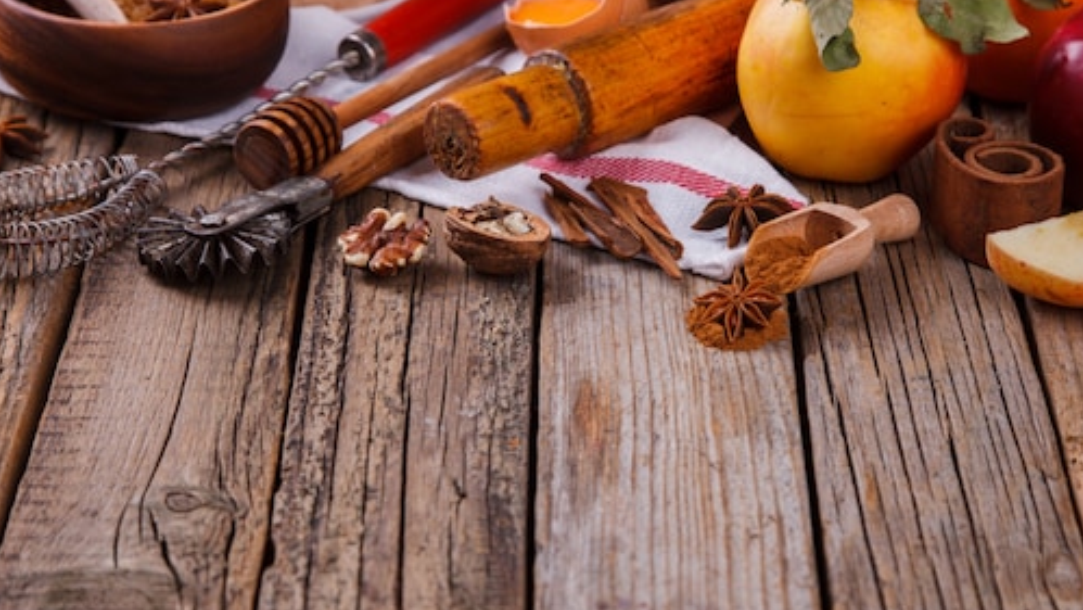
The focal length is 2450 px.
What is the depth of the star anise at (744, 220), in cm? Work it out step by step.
Endpoints: (692, 227), (797, 206)
Actual size: about 3.6 cm
Size in the image = sqrt((797 - 692)^2 + (227 - 206)^2) = 107 px
Depth = focal length * actual size / size in the image = 2450 * 3.6 / 107 = 82.4 cm
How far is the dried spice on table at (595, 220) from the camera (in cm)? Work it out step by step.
Endpoints: (544, 193), (643, 254)
Actual size: about 4.0 cm
Size in the image = sqrt((643 - 544)^2 + (254 - 193)^2) = 116 px
Depth = focal length * actual size / size in the image = 2450 * 4.0 / 116 = 84.5 cm
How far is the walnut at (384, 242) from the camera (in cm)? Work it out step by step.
Endpoints: (337, 242), (429, 242)
Actual size: about 3.1 cm
Size in the image = 429 - 337 = 92 px
Depth = focal length * actual size / size in the image = 2450 * 3.1 / 92 = 82.6 cm
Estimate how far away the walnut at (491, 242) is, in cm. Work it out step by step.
Endpoints: (444, 237), (551, 237)
Actual size: about 3.6 cm
Size in the image = 551 - 444 = 107 px
Depth = focal length * actual size / size in the image = 2450 * 3.6 / 107 = 82.4 cm
